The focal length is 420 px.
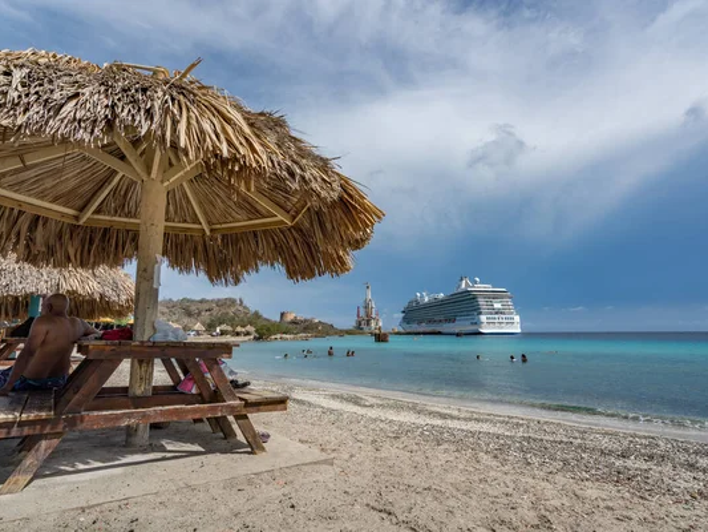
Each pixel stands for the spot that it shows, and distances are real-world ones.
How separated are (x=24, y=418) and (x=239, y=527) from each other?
132 centimetres

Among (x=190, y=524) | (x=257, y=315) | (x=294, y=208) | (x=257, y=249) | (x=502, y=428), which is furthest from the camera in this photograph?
(x=257, y=315)

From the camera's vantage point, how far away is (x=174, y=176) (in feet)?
11.2

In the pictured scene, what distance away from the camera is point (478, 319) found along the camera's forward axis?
69715 mm

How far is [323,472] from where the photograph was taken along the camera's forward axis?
305 centimetres

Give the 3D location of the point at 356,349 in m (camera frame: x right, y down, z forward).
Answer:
(0.29, 8.59, 43.82)

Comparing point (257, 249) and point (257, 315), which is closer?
point (257, 249)

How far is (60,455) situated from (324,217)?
2761mm

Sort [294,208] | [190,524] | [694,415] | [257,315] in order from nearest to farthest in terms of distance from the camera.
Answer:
[190,524]
[294,208]
[694,415]
[257,315]

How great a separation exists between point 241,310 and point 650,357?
63.1 meters

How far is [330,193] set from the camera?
11.0 feet

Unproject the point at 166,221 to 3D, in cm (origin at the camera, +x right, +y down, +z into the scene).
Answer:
(-214, -51, 490)

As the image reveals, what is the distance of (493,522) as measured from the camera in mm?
2454

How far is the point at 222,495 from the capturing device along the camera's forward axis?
2542 mm

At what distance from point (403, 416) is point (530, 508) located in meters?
4.83

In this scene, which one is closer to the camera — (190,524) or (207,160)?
(190,524)

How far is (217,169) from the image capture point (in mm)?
2895

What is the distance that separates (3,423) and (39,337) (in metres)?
1.00

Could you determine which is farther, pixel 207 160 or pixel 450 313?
pixel 450 313

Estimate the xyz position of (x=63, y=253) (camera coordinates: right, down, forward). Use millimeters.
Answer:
(-3363, -147, 4991)

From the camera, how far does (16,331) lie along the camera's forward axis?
737cm

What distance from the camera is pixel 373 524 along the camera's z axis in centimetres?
231

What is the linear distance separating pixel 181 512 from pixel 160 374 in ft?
40.4
